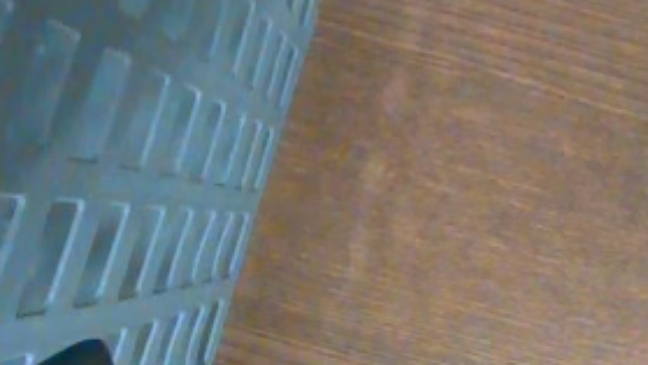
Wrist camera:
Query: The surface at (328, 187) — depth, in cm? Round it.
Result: 37 centimetres
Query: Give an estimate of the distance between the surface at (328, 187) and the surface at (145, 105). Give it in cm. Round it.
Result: 16 centimetres
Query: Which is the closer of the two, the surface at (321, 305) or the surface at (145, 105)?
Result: the surface at (145, 105)
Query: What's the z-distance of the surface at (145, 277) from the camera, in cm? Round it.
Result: 25 centimetres
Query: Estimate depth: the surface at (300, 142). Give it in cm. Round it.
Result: 38 centimetres
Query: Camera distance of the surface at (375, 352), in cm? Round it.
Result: 36 centimetres
